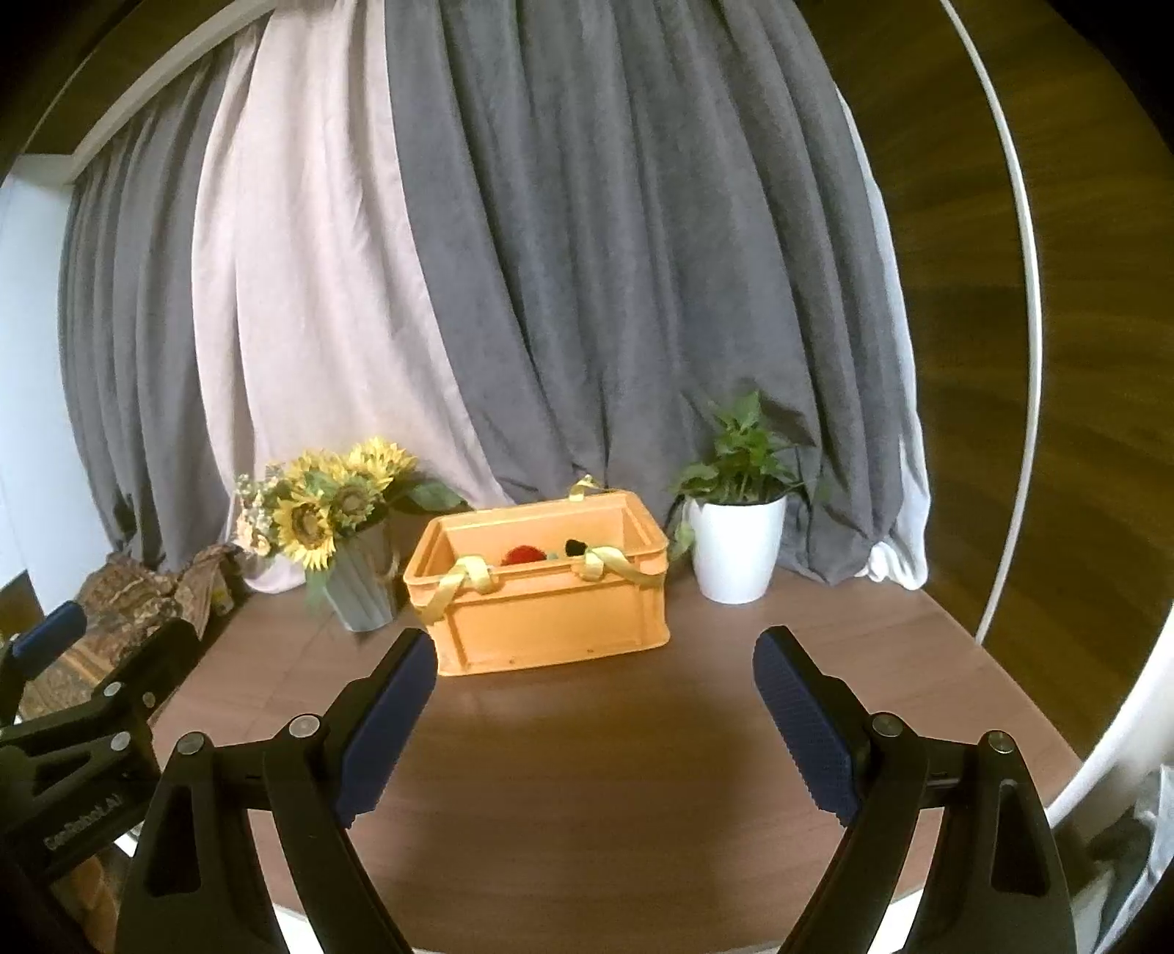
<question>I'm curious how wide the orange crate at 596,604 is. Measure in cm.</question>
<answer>Approximately 27.8 cm</answer>
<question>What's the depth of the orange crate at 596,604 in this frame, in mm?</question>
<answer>Approximately 495 mm</answer>
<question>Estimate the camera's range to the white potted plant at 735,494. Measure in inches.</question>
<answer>Approximately 22.9 in</answer>
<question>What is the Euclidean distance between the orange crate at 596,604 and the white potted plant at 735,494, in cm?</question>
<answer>Approximately 23.9 cm</answer>
